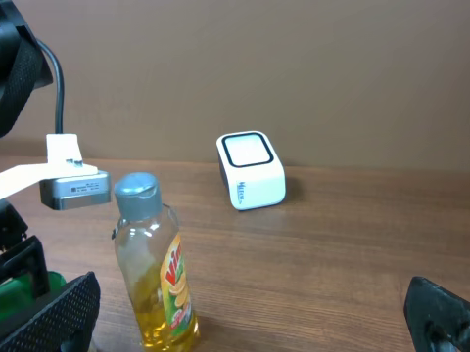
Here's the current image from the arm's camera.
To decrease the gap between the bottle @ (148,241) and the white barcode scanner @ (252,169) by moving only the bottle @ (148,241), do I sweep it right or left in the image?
right
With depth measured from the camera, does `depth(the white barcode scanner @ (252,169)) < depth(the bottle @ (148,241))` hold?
no
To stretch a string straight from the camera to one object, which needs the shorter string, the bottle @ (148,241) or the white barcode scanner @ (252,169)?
the bottle
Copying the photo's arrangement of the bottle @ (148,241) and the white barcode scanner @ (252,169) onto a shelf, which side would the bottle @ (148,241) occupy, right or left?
left
